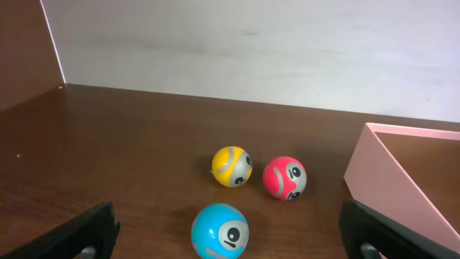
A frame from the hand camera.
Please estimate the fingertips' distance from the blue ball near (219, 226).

139mm

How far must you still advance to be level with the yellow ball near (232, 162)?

198mm

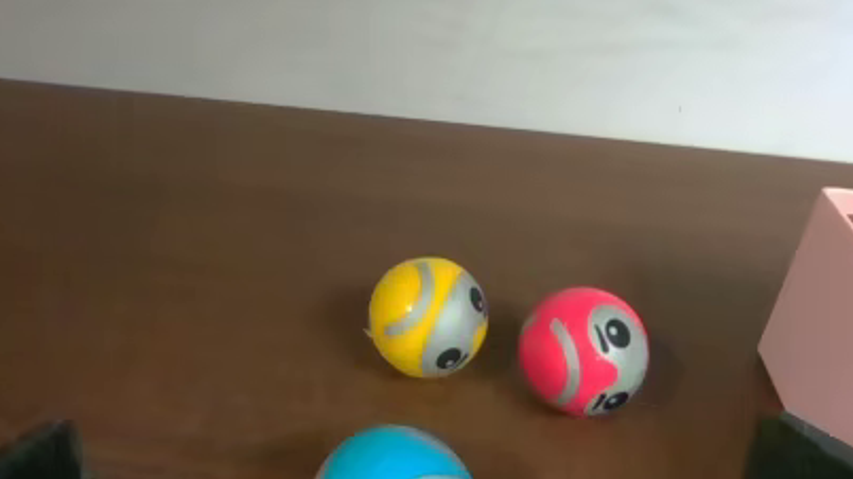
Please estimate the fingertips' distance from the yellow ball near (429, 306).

226mm

